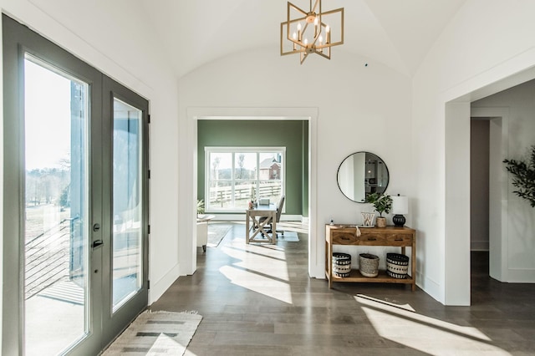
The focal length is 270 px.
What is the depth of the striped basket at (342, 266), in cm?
355.3
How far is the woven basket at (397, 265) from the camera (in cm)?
351.2
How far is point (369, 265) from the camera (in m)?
3.568
